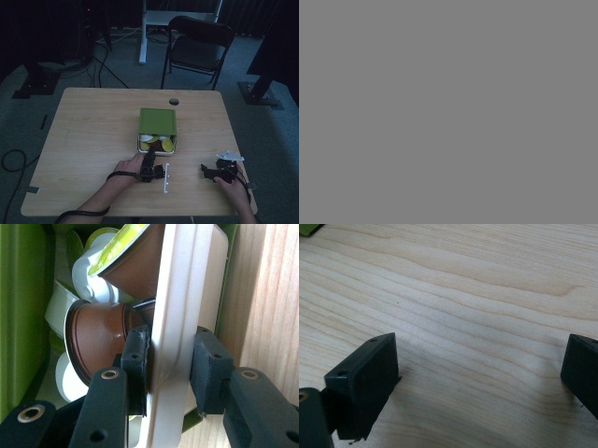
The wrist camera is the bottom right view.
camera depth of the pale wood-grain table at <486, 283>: 12.7 cm
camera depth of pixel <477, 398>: 9.5 cm
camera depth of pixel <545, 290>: 12.2 cm
